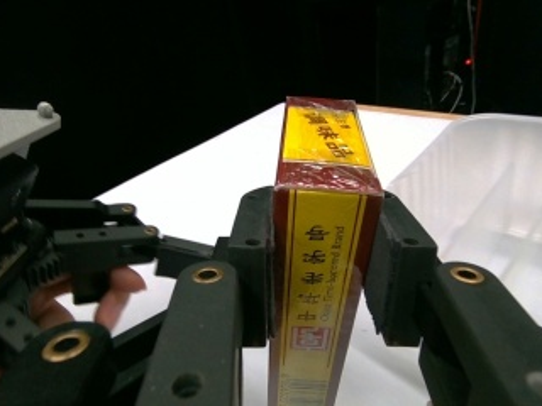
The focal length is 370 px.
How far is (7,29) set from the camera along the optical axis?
0.81m

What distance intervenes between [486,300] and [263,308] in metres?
0.04

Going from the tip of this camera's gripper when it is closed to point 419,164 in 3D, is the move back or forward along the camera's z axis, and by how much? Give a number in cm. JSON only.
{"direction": "forward", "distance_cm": 11.2}

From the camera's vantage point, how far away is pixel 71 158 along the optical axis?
974mm

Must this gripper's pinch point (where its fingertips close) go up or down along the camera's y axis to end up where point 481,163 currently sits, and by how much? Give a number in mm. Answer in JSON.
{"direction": "up", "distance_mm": 33}

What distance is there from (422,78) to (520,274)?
4.755ft

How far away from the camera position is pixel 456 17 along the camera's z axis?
1.67 m

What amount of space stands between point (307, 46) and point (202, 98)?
475 mm

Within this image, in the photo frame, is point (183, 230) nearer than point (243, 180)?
Yes

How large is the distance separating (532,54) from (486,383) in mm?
1826

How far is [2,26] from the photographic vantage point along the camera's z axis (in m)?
0.81

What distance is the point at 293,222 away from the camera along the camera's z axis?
0.271ft

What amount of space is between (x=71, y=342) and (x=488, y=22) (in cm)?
199.3

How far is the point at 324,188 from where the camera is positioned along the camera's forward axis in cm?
8.0

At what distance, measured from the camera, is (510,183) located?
25.4 cm

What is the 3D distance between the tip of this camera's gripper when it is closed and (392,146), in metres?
0.37

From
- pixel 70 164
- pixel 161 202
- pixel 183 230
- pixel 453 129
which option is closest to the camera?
pixel 453 129

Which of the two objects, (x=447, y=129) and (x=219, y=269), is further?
(x=447, y=129)

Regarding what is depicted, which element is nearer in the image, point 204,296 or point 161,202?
point 204,296

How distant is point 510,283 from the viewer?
238 millimetres

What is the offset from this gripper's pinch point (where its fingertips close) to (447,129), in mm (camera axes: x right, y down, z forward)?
(113, -56, 143)

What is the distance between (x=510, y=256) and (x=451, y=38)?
181.2cm

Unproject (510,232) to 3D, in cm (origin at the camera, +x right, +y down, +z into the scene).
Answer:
(18.3, 2.3, 27.2)

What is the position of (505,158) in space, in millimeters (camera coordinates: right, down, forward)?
(167, -32, 254)

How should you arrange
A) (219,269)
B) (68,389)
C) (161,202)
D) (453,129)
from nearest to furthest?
(68,389)
(219,269)
(453,129)
(161,202)

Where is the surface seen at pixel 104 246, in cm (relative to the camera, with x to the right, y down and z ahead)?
(-7.8, 2.0, 17.2)

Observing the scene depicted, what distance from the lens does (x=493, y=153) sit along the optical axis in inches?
10.16
